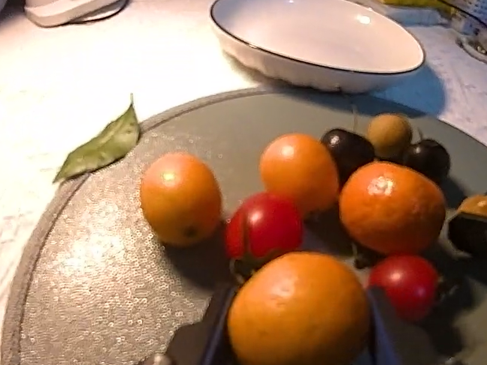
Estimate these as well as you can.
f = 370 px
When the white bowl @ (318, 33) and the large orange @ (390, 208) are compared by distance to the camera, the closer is the large orange.
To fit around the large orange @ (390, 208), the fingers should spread 4.4 cm.
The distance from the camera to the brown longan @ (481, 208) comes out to 15.6 cm.
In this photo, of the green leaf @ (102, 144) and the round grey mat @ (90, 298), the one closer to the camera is the round grey mat.
